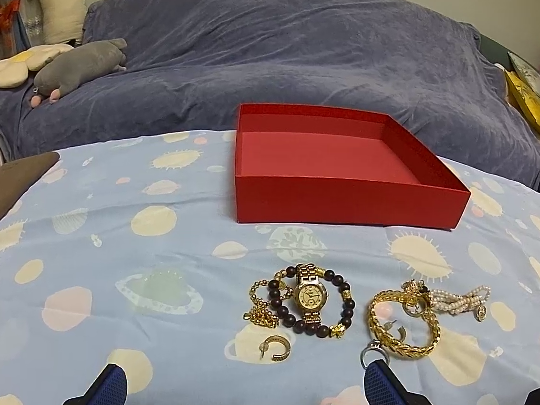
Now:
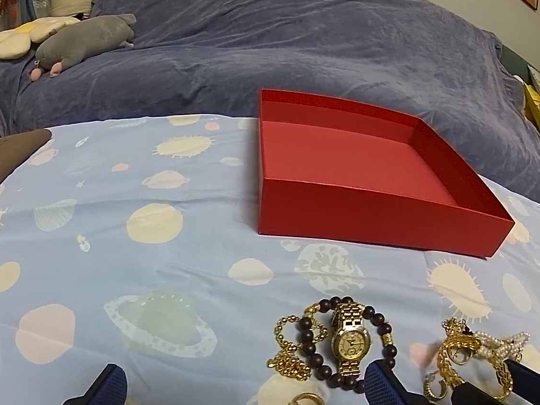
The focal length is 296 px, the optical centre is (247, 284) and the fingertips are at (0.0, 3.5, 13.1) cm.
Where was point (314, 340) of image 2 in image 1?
[281, 297]
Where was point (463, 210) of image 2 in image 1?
[420, 187]
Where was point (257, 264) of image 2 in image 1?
[236, 244]
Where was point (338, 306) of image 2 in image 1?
[299, 270]
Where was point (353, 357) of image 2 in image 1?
[313, 307]
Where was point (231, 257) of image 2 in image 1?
[215, 241]
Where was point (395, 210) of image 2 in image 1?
[356, 193]
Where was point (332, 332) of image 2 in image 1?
[296, 290]
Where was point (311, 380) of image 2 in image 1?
[279, 327]
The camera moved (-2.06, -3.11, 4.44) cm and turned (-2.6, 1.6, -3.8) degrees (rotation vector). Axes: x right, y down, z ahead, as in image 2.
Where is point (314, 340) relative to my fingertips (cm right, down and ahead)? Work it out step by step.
Same point in image 1: (281, 297)
Lens distortion: small
Without the rotation = (281, 297) rotated by (2.6, -1.6, 3.8) degrees = (272, 285)
Disparity in y = 285 - 340 = -55 px
Pixels from centre = 285 - 284 = 1 px
Depth = (focal length * move down - pixels from centre * move ahead) / disparity = (296 * (-3.11) - 1 * 4.44) / (-55) = (-920.56 - 4.44) / (-55) = -925 / (-55) = 16.8 cm
Right of the camera ≈ 3.9 cm
Down from the camera ≈ 3.3 cm
From the fingertips = (right, down, depth) - fingertips = (3.9, 3.3, 16.8) - (0.0, 3.5, 13.1) = (3.9, -0.2, 3.7) cm
Between the fingers? no
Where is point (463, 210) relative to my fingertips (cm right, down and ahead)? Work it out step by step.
Same point in image 1: (420, 187)
Lens distortion: too large to triangulate
Depth ≈ 18.2 cm
Right of the camera ≈ 17.0 cm
Down from the camera ≈ -5.8 cm
From the fingertips = (right, down, depth) - fingertips = (17.0, -5.8, 18.2) - (0.0, 3.5, 13.1) = (17.0, -9.3, 5.1) cm
Between the fingers? no
